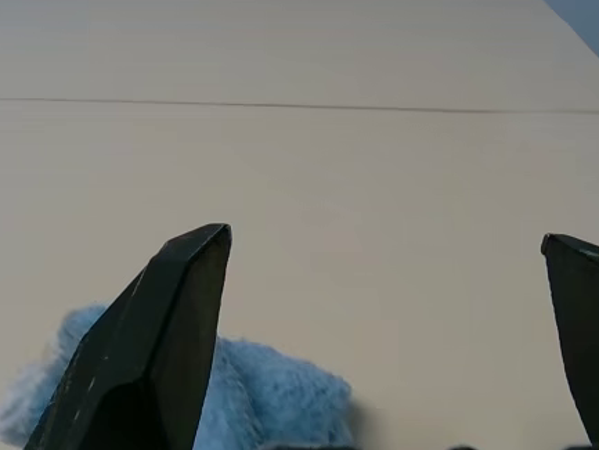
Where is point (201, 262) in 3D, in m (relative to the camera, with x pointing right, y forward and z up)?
(-0.018, 0.103, -0.007)

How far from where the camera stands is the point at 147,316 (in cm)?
8.6

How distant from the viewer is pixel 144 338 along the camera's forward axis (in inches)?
3.22

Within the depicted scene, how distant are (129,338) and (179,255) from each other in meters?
0.022

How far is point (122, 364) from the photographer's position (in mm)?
78

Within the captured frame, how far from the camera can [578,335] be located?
10.2cm

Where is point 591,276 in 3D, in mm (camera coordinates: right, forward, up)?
(55, 98, -10)

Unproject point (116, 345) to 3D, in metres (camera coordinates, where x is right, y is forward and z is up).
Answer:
(-0.026, 0.081, -0.017)

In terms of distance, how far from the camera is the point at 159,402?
81mm

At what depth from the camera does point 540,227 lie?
10.45 inches

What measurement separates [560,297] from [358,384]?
10.9 centimetres

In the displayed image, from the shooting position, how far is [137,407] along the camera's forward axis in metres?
0.079

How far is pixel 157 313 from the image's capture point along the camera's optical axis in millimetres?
87

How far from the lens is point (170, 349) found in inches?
3.39
